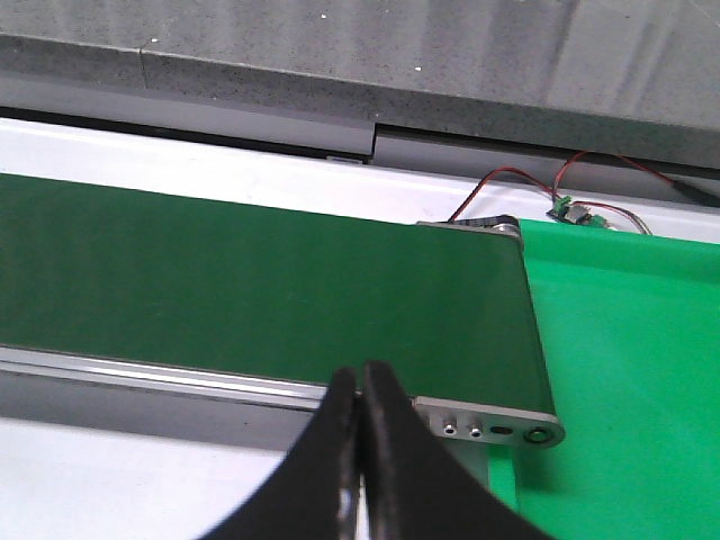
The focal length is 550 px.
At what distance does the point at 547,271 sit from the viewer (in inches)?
18.85

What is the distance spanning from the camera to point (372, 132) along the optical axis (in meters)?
0.57

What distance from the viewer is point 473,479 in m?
0.07

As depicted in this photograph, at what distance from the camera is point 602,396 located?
0.38 metres

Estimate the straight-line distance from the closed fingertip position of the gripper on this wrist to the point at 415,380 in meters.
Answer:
0.19

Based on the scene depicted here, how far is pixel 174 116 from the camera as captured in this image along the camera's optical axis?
0.57 m

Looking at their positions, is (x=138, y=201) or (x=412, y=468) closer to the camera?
(x=412, y=468)

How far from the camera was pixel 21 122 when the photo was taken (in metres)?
0.58

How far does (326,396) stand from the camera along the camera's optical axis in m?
0.10

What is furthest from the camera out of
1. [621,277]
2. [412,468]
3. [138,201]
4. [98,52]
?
[98,52]

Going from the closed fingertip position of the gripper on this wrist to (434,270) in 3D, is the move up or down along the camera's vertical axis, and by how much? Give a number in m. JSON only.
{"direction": "up", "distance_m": 0.023}

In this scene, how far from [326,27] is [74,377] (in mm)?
464

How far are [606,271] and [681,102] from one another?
20.5cm

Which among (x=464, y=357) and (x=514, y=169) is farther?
(x=514, y=169)

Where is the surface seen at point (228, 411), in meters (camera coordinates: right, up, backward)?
(-0.072, -0.087, -0.314)

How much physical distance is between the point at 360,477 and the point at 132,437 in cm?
28.9

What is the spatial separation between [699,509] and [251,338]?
0.923 ft

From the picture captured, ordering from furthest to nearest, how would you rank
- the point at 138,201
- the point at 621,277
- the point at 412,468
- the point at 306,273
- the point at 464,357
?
1. the point at 621,277
2. the point at 138,201
3. the point at 306,273
4. the point at 464,357
5. the point at 412,468

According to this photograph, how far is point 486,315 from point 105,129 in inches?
17.86

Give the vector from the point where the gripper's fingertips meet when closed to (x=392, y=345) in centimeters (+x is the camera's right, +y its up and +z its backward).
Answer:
(1.8, -1.9, -20.2)

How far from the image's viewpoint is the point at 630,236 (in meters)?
0.48

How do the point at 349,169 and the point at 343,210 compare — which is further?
the point at 349,169

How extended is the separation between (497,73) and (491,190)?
0.12 m

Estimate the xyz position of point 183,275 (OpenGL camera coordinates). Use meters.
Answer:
(-0.107, -0.011, -0.345)

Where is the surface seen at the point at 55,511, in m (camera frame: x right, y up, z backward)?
(-0.161, -0.136, -0.299)

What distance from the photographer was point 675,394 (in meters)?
0.39

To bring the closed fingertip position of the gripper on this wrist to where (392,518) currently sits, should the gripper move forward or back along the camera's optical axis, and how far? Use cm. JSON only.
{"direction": "back", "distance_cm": 5.2}
